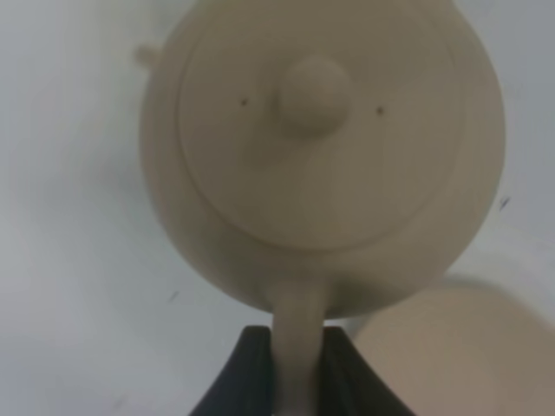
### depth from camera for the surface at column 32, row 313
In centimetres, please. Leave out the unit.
26.9

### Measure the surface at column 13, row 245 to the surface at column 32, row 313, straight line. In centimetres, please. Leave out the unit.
3.6

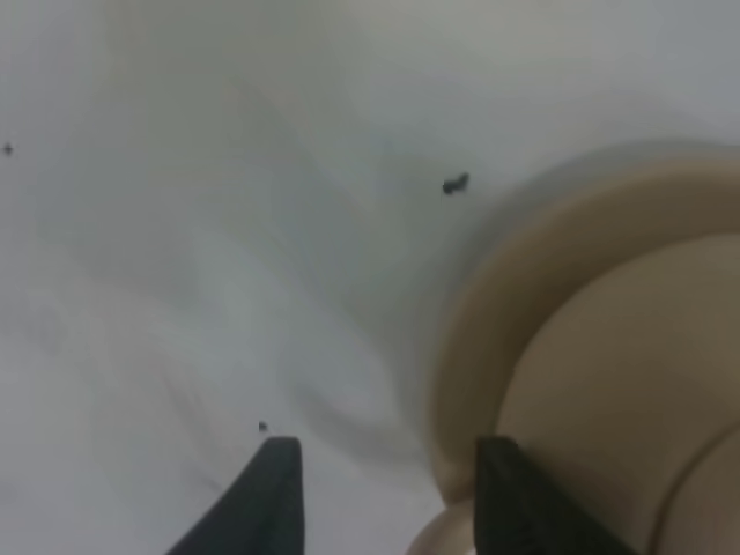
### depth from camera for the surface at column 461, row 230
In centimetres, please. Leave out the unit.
15.6

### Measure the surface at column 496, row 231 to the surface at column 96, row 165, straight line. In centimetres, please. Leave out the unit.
8.8

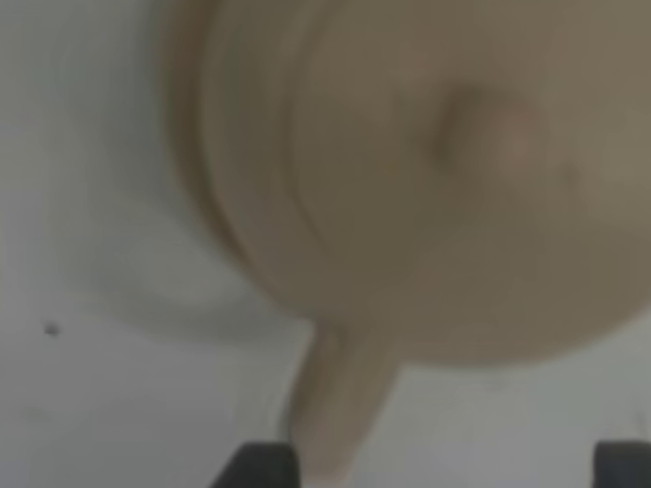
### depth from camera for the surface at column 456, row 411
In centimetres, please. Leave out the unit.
24.0

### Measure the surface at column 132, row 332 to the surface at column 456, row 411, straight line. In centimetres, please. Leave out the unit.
6.7

